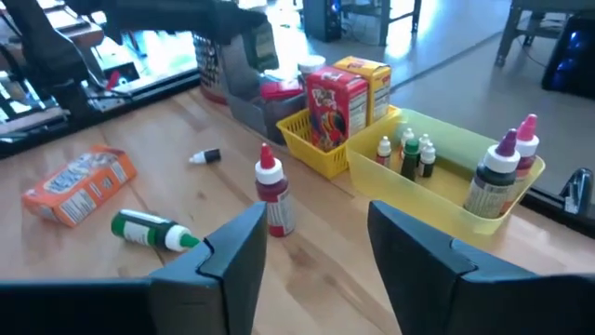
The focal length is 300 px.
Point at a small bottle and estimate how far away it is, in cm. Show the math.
Location: (143, 228)
Edges: (151, 246), (159, 217)
Apparent span = √((159 - 151)² + (246 - 217)²) = 30 px
Physical span ≈ 3.3 cm
Distance from the camera = focal length · physical span / apparent span = 300 · 3.3 / 30 = 33.0 cm
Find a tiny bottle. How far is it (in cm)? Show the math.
Location: (429, 152)
Edges: (424, 177), (430, 141)
Apparent span = √((430 - 424)² + (177 - 141)²) = 36 px
Physical span ≈ 4.9 cm
Distance from the camera = focal length · physical span / apparent span = 300 · 4.9 / 36 = 40.8 cm
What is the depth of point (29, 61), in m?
0.53
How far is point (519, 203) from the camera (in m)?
0.35
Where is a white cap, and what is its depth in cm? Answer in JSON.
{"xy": [385, 150], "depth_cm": 40.6}
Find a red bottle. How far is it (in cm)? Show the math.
Location: (271, 180)
Edges: (259, 194), (288, 185)
Apparent span = √((288 - 259)² + (194 - 185)²) = 30 px
Physical span ≈ 3.2 cm
Distance from the camera = focal length · physical span / apparent span = 300 · 3.2 / 30 = 32.0 cm
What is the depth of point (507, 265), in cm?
6.3
